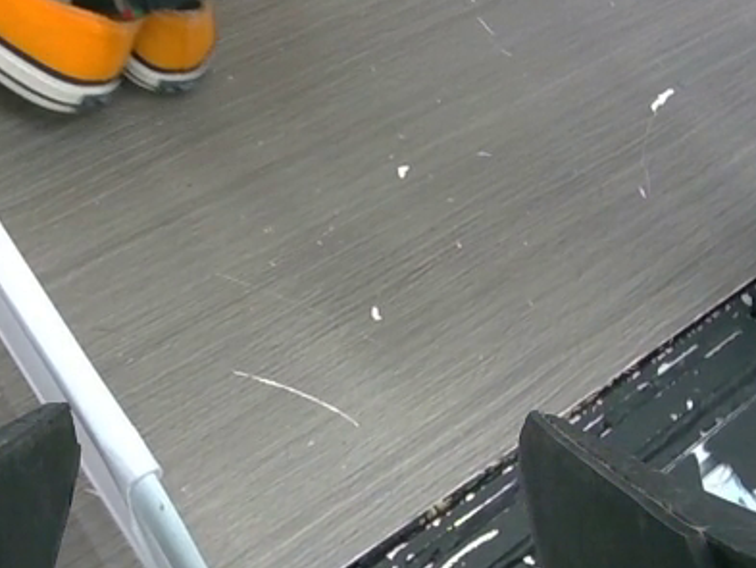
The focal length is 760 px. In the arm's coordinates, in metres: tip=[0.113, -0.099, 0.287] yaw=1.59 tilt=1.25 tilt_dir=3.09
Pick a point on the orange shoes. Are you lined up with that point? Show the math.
Orange shoes: pixel (49, 35)
Spot straight below the gripper: (192, 543)
Offset right in the picture ≈ -0.098 m
Offset up in the picture ≈ 0.250 m
Picture right, in the arm's axes = (cos(yaw), sin(yaw)) = (cos(1.59), sin(1.59)) = (-0.019, 1.000)
Picture up, in the arm's axes = (-sin(yaw), cos(yaw)) = (-1.000, -0.019)
Move = offset right × picture right + offset up × picture up = -0.098 × (-0.019, 1.000) + 0.250 × (-1.000, -0.019) = (-0.248, -0.103) m
Target = tip + move = (0.113, -0.099) + (-0.248, -0.103) = (-0.135, -0.202) m
Distance to move = √((-0.248)² + (-0.103)²) = 0.269 m
Lined up (within 0.02 m)? 0.269 ≥ 0.02, so no
